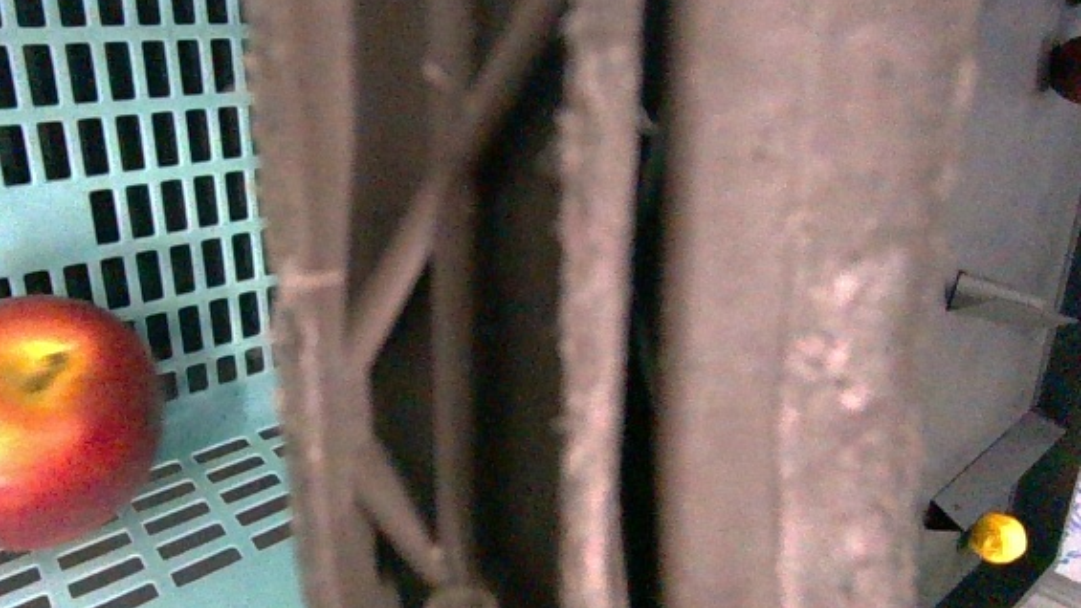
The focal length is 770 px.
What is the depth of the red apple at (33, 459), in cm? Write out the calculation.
Real span ≈ 8.1 cm
Edge pixels: (14, 299), (45, 548)
Span in the image = √((45 - 14)² + (548 - 299)²) = 251 px
Depth = focal length · real span / span in the image = 770 · 8.1 / 251 = 24.8 cm
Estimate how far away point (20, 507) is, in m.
0.23
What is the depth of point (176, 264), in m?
0.31
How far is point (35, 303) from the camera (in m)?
0.25
